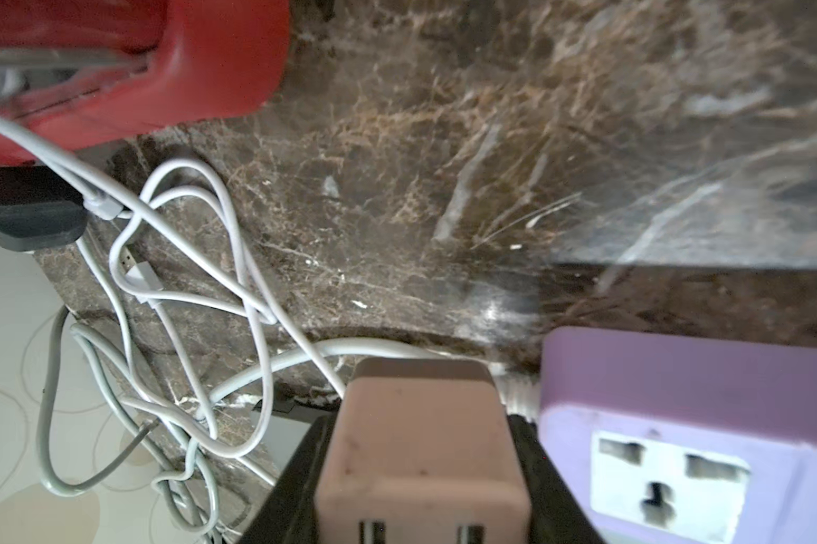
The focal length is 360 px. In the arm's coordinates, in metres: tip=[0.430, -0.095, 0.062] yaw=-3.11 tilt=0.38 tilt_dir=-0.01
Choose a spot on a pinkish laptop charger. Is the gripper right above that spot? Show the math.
Pinkish laptop charger: pixel (421, 455)
Spot straight below the gripper: (463, 320)
Error right in the picture ~ 0.008 m, ignoring height (the point only appears left of the landing spot because of the viewpoint)
Error up in the picture ~ 0.019 m, ignoring height (the point only appears below the landing spot because of the viewpoint)
Picture right, in the arm's axes = (cos(yaw), sin(yaw)) = (cos(-3.11), sin(-3.11)) = (-1.000, -0.032)
Picture up, in the arm's axes = (-sin(yaw), cos(yaw)) = (0.032, -1.000)
Move = error right * picture right + error up * picture up = 0.008 * (-1.000, -0.032) + 0.019 * (0.032, -1.000) = (-0.007, -0.019) m
New position = tip + move = (0.430, -0.095) + (-0.007, -0.019) = (0.423, -0.114) m
Length of the move = sqrt((-0.007)**2 + (-0.019)**2) = 0.02025 m
Lined up (within 0.02 m)? 0.02025 >= 0.02, so no
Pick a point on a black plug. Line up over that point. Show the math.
Black plug: pixel (24, 210)
Spot straight below the gripper: (463, 320)
Error right in the picture ~ -0.191 m
Error up in the picture ~ 0.029 m
Picture right, in the arm's axes = (cos(yaw), sin(yaw)) = (cos(-3.11), sin(-3.11)) = (-1.000, -0.032)
Picture up, in the arm's axes = (-sin(yaw), cos(yaw)) = (0.032, -1.000)
Move = error right * picture right + error up * picture up = -0.191 * (-1.000, -0.032) + 0.029 * (0.032, -1.000) = (0.192, -0.023) m
New position = tip + move = (0.430, -0.095) + (0.192, -0.023) = (0.622, -0.118) m
Length of the move = sqrt(0.192**2 + (-0.023)**2) = 0.193 m
Lined up to begin with (within 0.02 m)? 0.193 >= 0.02, so no
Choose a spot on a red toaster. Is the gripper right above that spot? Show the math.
Red toaster: pixel (133, 0)
Spot straight below the gripper: (463, 320)
Error right in the picture ~ -0.063 m
Error up in the picture ~ 0.096 m
Picture right, in the arm's axes = (cos(yaw), sin(yaw)) = (cos(-3.11), sin(-3.11)) = (-1.000, -0.032)
Picture up, in the arm's axes = (-sin(yaw), cos(yaw)) = (0.032, -1.000)
Move = error right * picture right + error up * picture up = -0.063 * (-1.000, -0.032) + 0.096 * (0.032, -1.000) = (0.066, -0.094) m
New position = tip + move = (0.430, -0.095) + (0.066, -0.094) = (0.496, -0.189) m
Length of the move = sqrt(0.066**2 + (-0.094)**2) = 0.115 m
Lined up (within 0.02 m)? 0.115 >= 0.02, so no
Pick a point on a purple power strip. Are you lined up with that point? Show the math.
Purple power strip: pixel (735, 384)
Spot straight below the gripper: (463, 320)
Error right in the picture ~ 0.074 m
Error up in the picture ~ 0.018 m, ignoring height (the point only appears below the landing spot because of the viewpoint)
Picture right, in the arm's axes = (cos(yaw), sin(yaw)) = (cos(-3.11), sin(-3.11)) = (-1.000, -0.032)
Picture up, in the arm's axes = (-sin(yaw), cos(yaw)) = (0.032, -1.000)
Move = error right * picture right + error up * picture up = 0.074 * (-1.000, -0.032) + 0.018 * (0.032, -1.000) = (-0.073, -0.020) m
New position = tip + move = (0.430, -0.095) + (-0.073, -0.020) = (0.357, -0.115) m
Length of the move = sqrt((-0.073)**2 + (-0.020)**2) = 0.076 m
Lined up (within 0.02 m)? 0.076 >= 0.02, so no
